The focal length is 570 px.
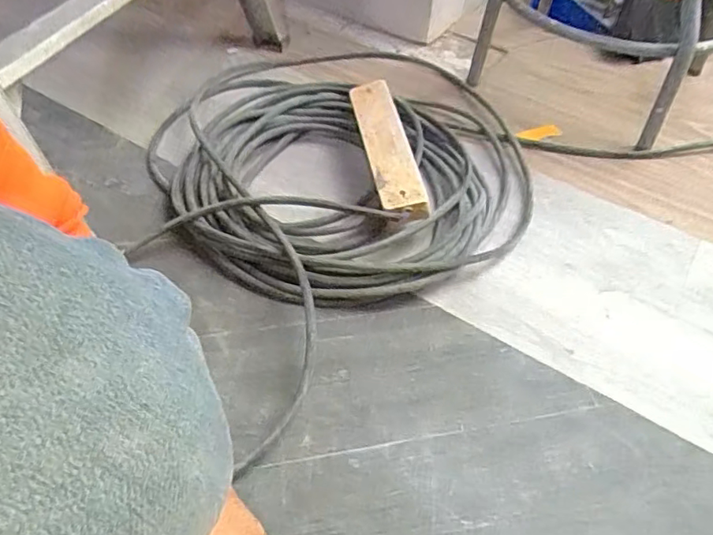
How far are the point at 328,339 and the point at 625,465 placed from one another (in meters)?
0.313

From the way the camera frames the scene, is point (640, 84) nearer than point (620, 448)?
No

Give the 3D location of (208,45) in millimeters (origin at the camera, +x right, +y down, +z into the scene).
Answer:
(-261, -391, 1001)

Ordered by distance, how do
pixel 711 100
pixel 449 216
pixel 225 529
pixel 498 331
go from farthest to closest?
pixel 711 100
pixel 449 216
pixel 498 331
pixel 225 529

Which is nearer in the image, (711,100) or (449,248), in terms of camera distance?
(449,248)

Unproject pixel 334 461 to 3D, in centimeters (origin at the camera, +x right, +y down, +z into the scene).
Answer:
(-2.1, 17.8, 52.1)

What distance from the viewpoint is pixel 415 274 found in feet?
2.082

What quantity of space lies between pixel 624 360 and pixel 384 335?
0.259 m

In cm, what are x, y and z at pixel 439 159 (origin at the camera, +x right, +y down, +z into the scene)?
(11.9, -15.5, 81.1)

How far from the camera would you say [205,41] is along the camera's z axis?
1.005 metres

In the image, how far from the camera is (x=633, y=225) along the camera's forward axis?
757 millimetres

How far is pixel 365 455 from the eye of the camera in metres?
0.526

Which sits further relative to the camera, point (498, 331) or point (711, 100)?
point (711, 100)

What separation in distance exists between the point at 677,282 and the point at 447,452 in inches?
14.72

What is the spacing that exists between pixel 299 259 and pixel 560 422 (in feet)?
1.040

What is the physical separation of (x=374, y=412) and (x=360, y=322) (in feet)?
0.360

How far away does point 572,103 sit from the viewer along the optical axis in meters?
1.013

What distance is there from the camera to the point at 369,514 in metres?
0.490

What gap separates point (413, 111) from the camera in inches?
35.15

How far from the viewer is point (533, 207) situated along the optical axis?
761 mm

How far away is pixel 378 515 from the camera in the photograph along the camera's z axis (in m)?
0.491

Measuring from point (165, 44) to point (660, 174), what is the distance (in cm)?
82.9

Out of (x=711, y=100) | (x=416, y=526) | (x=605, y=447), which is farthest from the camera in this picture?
(x=711, y=100)
